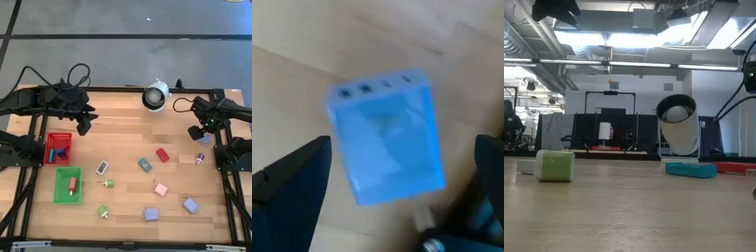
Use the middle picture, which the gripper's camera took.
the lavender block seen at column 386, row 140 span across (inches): 1.8
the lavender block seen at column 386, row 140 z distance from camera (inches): 4.8
